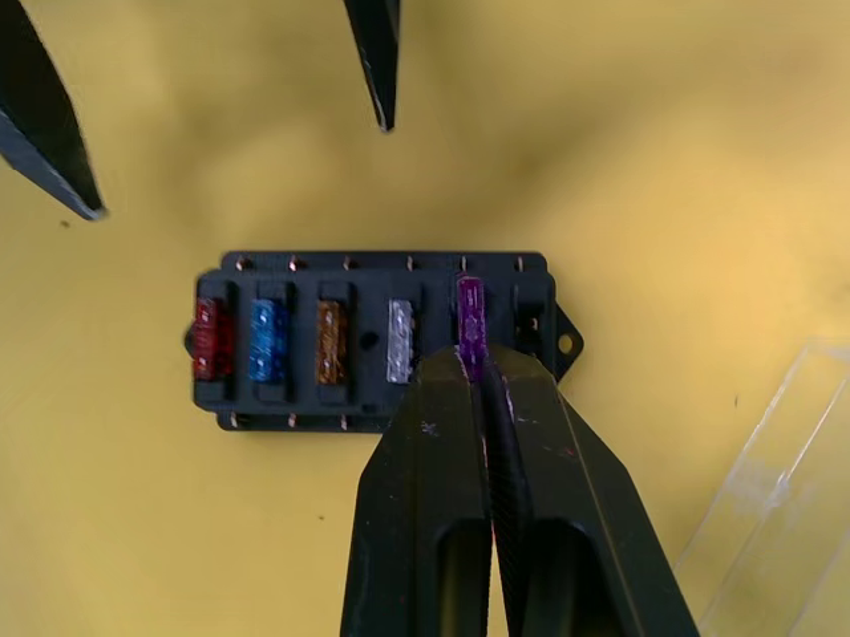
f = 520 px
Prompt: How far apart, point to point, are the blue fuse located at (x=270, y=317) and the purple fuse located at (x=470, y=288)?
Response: It comes to 2.2 inches.

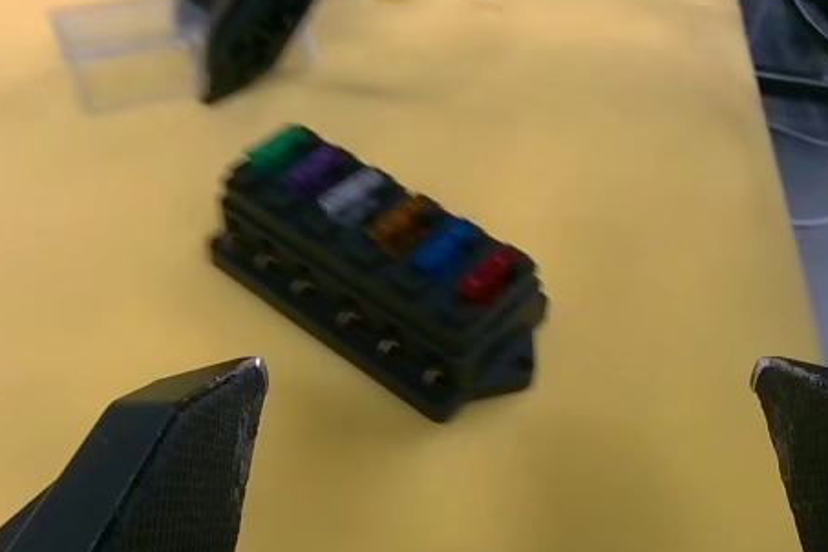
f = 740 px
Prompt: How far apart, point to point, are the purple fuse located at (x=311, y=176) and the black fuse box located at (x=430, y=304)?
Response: It comes to 2.2 inches.

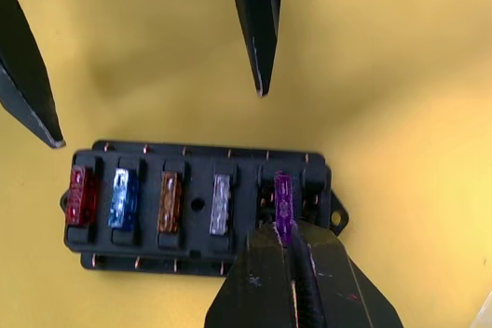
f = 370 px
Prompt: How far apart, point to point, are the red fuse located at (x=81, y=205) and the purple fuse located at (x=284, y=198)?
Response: It comes to 2.8 inches.

